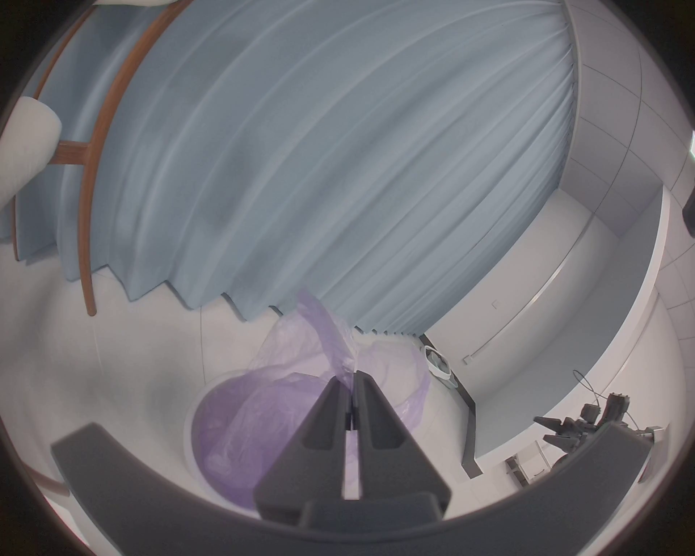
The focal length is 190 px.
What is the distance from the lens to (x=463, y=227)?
33.45 inches

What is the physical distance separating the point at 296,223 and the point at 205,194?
0.791ft

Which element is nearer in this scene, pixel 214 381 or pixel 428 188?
pixel 214 381

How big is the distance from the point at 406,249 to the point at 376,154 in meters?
0.42

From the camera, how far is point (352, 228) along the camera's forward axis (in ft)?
1.97

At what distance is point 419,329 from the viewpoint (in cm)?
178.3

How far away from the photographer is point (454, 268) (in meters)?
1.13

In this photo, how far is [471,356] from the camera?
1674mm

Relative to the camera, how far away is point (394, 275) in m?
0.86

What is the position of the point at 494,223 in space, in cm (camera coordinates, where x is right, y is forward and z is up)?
(95.9, 100.6, 35.8)

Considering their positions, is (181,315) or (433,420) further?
(433,420)

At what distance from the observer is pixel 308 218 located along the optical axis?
18.70 inches

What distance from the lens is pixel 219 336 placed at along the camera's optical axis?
1.639 ft

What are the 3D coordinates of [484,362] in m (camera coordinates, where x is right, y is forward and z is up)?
(1.428, 1.592, -0.875)

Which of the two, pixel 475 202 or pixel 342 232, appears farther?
pixel 475 202

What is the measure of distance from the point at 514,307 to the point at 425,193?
1827mm

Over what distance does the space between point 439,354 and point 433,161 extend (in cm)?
188.6

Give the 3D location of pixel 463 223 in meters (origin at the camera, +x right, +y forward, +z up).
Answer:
(0.576, 0.820, 0.275)

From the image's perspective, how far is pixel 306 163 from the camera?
38.1cm

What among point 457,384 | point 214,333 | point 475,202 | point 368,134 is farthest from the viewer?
point 457,384

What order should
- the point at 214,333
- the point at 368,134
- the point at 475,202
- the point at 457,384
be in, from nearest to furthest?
the point at 368,134, the point at 214,333, the point at 475,202, the point at 457,384

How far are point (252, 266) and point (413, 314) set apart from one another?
118.3 cm

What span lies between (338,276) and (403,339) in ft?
3.80
